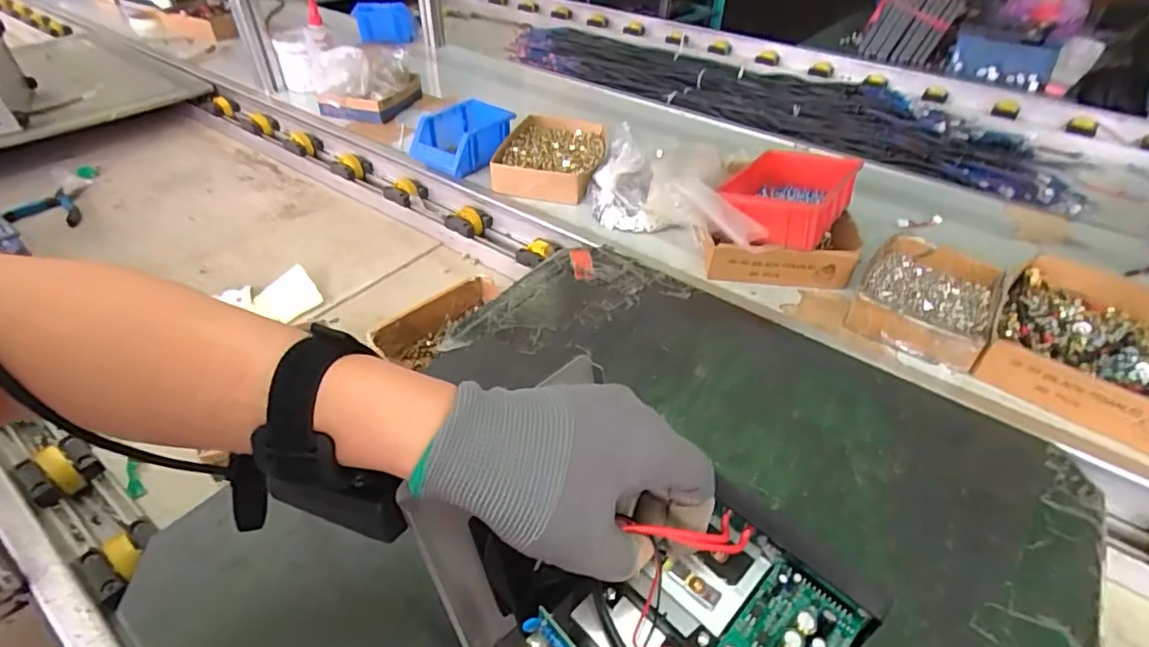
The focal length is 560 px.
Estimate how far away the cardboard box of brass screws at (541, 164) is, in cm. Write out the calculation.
Endpoints: (490, 159), (604, 159)
Actual size ≈ 19.2 cm
Size in pixels = 604 - 490 = 114 px
Distance from the camera = focal length × actual size / size in pixels = 560 × 19.2 / 114 = 94.3 cm
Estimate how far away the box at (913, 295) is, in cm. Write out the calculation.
Endpoints: (860, 279), (992, 328)
Actual size ≈ 16.9 cm
Size in pixels = √((992 - 860)² + (328 - 279)²) = 141 px
Distance from the camera = focal length × actual size / size in pixels = 560 × 16.9 / 141 = 67.1 cm
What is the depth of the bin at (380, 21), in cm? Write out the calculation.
Endpoints: (356, 23), (416, 23)
Actual size ≈ 14.8 cm
Size in pixels = 416 - 356 = 60 px
Distance from the camera = focal length × actual size / size in pixels = 560 × 14.8 / 60 = 138.1 cm
